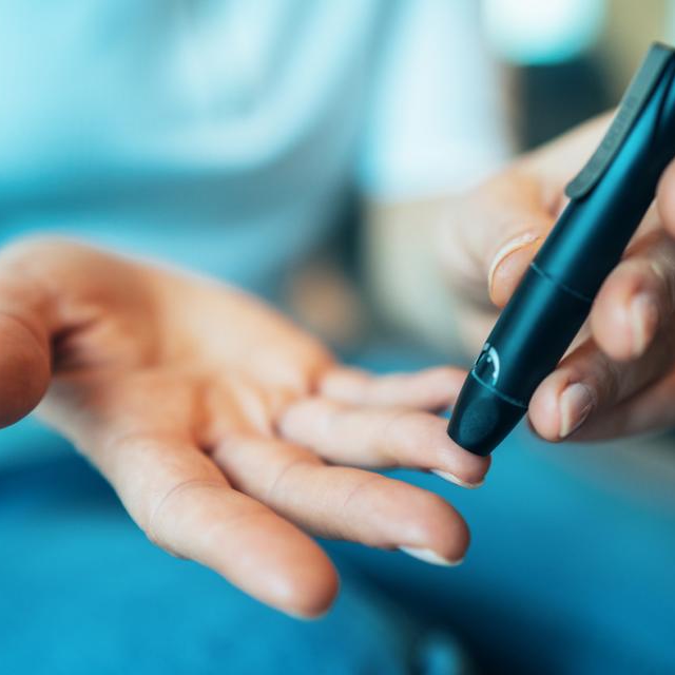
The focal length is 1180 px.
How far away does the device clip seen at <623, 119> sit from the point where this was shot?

0.235 metres

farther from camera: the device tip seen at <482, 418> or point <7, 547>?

Point <7, 547>

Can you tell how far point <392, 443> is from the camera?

0.267 metres

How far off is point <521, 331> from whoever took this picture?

0.248 metres

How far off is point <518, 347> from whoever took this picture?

0.249 metres

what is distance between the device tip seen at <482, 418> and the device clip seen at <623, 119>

0.069 metres

